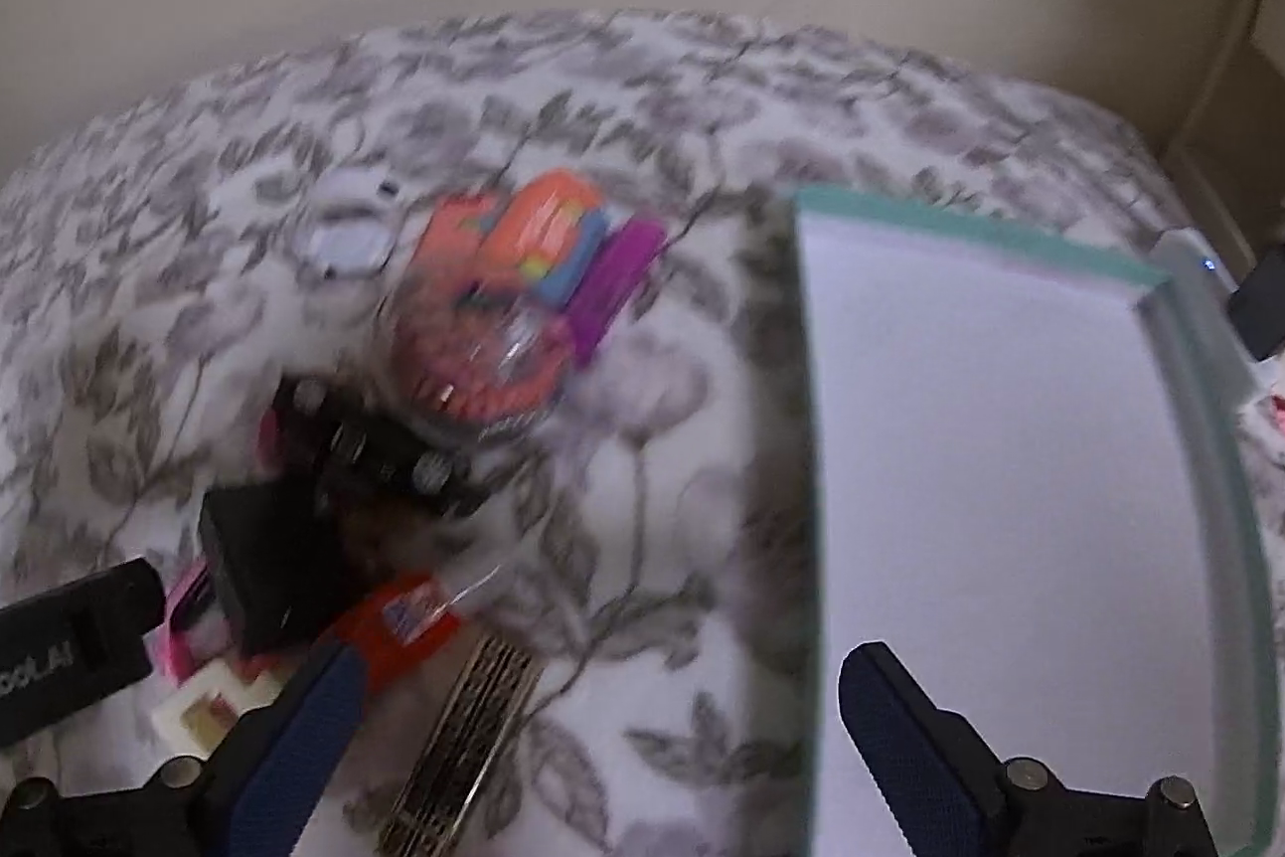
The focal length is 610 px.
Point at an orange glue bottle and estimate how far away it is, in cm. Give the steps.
Pixel: (408, 619)
Opposite edges: (403, 577), (449, 639)
Span in pixels = sqrt((449 - 403)^2 + (639 - 577)^2) = 77 px
Actual span: about 2.4 cm
Distance from the camera = focal length * actual span / span in pixels = 610 * 2.4 / 77 = 19.0 cm
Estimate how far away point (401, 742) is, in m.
0.178
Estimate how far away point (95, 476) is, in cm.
22.9
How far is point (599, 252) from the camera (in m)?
0.249
